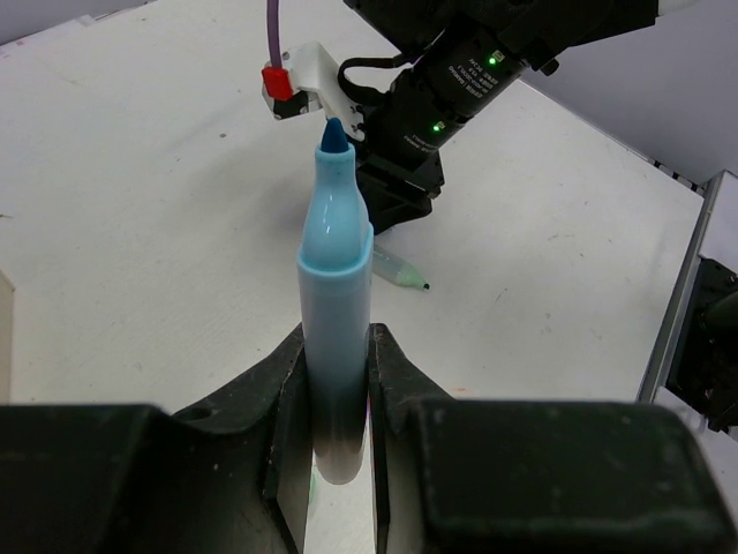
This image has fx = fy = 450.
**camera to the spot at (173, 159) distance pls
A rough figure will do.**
Approx. 0.44 meters

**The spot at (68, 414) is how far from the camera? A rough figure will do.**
Approx. 0.03 meters

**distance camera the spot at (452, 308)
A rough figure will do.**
Approx. 0.42 meters

